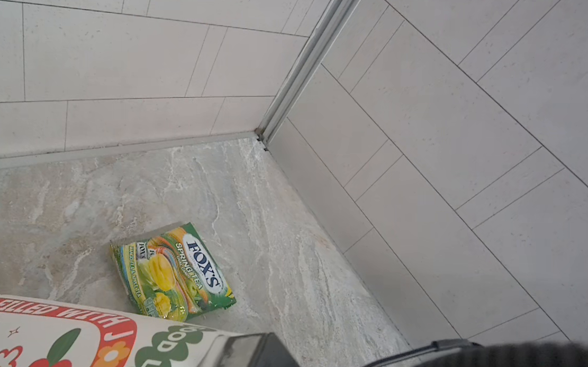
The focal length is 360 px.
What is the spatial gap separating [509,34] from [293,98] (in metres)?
0.353

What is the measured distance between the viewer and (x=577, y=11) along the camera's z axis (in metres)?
0.592

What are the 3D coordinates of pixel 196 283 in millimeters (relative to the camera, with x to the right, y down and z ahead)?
(-133, 127, 456)

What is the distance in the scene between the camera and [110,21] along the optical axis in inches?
18.33

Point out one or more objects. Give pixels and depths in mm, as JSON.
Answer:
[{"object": "loose packet", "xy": [173, 275], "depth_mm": 437}]

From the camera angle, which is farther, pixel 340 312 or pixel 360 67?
pixel 360 67

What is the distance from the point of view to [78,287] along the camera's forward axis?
38.2 cm

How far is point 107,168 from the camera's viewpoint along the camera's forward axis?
0.533m

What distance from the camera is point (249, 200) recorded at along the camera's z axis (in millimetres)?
674

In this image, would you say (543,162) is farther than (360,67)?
No

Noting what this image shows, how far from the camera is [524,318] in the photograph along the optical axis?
2.093ft

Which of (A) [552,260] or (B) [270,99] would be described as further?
(B) [270,99]

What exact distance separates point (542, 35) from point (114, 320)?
64.0cm

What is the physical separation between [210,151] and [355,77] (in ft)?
0.976

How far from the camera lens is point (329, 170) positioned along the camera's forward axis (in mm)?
810

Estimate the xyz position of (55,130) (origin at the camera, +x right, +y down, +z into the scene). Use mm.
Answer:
(-368, -83, 498)

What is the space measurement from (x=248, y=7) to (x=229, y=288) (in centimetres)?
41.5

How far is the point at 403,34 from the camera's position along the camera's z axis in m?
0.706
